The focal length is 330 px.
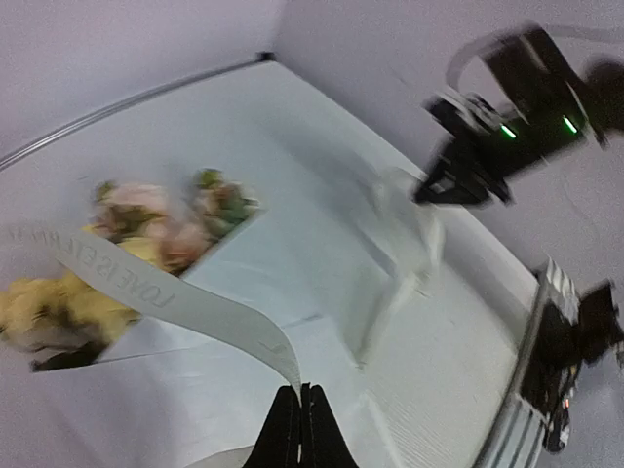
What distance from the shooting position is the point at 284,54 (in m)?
0.68

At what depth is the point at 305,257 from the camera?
39.6 centimetres

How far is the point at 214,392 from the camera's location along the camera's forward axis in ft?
0.75

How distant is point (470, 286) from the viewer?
1.473 ft

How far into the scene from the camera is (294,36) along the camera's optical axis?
63.2cm

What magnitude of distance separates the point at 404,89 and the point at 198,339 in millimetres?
529

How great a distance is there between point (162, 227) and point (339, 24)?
50.7 centimetres

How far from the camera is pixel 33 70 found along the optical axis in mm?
312

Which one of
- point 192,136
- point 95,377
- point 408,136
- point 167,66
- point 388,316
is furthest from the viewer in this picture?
point 408,136

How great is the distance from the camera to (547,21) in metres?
0.33

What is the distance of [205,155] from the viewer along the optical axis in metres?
0.44

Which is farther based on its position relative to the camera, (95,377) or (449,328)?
(449,328)

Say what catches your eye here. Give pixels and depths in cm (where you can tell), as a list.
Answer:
- lettered ribbon (175,297)
- flowers (161,234): 30.3 cm

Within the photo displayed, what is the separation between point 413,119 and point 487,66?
32.8 cm

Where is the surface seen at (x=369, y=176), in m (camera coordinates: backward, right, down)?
(-0.514, 0.103, -0.081)

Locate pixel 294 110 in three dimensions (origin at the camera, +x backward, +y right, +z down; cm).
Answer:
(-56.1, -1.5, -20.7)

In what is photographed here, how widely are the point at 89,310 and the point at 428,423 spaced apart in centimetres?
36.1

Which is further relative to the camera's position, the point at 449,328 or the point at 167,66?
the point at 167,66
